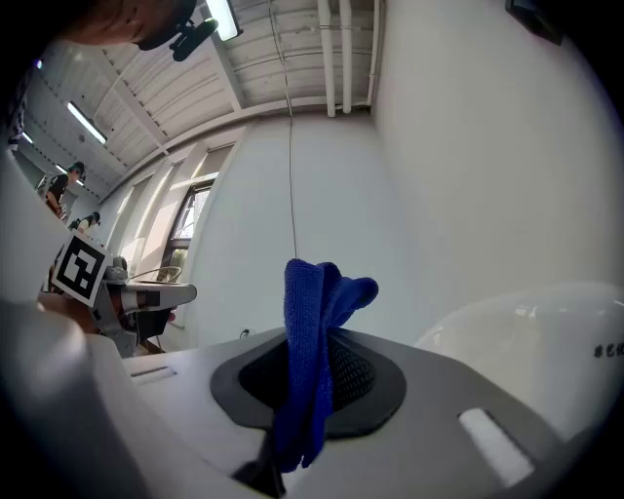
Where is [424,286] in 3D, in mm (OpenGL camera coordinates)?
(599, -182, -670)

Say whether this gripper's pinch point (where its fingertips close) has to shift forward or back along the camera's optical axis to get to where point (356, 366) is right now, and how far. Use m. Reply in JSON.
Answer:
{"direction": "back", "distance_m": 0.043}

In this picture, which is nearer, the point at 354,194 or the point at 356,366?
the point at 356,366

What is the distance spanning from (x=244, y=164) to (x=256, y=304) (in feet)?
3.972

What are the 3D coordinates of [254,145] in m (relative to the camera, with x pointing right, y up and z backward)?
(-0.586, 1.081, -1.252)

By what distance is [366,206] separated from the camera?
0.887 m

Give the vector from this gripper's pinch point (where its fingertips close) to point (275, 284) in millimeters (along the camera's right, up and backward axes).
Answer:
(-199, -124, -684)

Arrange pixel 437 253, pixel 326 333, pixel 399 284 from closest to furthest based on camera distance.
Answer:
pixel 326 333
pixel 437 253
pixel 399 284

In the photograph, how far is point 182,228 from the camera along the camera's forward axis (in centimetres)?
148.0

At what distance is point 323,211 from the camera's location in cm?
90.5

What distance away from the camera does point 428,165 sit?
584 millimetres

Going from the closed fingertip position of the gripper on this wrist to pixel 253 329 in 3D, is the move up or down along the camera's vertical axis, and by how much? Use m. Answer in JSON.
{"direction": "down", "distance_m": 0.376}

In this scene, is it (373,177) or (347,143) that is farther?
(347,143)

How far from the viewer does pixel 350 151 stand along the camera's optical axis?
107.3cm

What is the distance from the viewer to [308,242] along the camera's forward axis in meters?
0.846

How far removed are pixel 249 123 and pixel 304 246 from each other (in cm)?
193.1

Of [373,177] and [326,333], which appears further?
[373,177]

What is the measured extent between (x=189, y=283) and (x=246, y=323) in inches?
21.08

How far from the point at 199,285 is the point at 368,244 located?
3.651 feet

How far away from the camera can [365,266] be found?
76.8 cm

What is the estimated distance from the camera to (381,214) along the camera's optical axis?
85.7 centimetres

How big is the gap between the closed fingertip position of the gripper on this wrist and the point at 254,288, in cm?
77.6

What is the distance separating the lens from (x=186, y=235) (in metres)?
1.497

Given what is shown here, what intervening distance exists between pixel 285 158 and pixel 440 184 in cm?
112.6

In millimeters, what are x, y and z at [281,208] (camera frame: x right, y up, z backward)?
(-209, 293, -946)

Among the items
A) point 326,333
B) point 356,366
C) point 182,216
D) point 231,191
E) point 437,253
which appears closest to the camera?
point 356,366

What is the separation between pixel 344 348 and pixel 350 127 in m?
1.787
